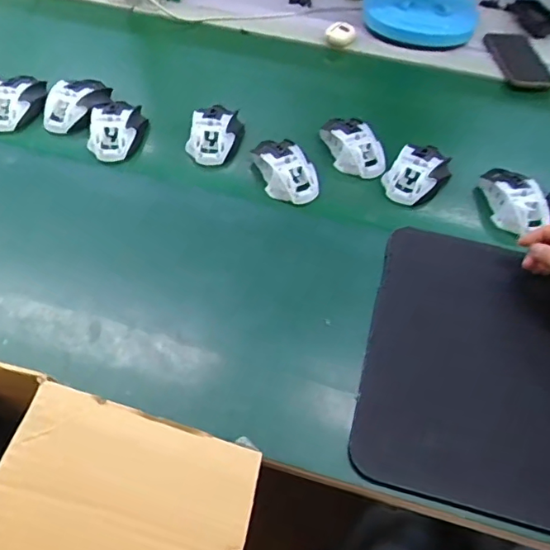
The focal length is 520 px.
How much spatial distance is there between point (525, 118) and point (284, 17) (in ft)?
1.525

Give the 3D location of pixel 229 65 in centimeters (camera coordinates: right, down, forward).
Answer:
(-8.1, -37.0, 91.7)

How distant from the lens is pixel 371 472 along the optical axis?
1.493 feet

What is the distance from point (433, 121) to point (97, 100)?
0.551 m

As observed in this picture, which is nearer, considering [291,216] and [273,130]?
[291,216]

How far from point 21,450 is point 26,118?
0.523 metres

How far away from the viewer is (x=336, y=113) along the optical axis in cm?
95.2

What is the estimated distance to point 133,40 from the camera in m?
0.954

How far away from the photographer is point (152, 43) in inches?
37.23

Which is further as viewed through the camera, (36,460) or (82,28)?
(82,28)

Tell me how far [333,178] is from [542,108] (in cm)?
41.6

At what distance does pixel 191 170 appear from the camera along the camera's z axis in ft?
2.244

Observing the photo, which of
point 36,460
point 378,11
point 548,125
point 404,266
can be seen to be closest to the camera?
point 36,460

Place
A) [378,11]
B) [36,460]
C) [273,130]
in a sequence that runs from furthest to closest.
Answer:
1. [273,130]
2. [378,11]
3. [36,460]

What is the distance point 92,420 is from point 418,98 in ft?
2.465

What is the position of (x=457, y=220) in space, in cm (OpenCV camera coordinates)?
(22.9, -6.9, 65.2)

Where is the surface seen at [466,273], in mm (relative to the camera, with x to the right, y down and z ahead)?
(214, -1, 581)

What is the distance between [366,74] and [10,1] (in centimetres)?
70.5

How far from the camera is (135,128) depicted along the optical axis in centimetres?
69.7

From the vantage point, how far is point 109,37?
38.36 inches

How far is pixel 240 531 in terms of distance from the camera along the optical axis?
0.371 metres

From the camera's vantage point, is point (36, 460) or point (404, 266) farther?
point (404, 266)

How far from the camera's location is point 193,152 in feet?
2.277
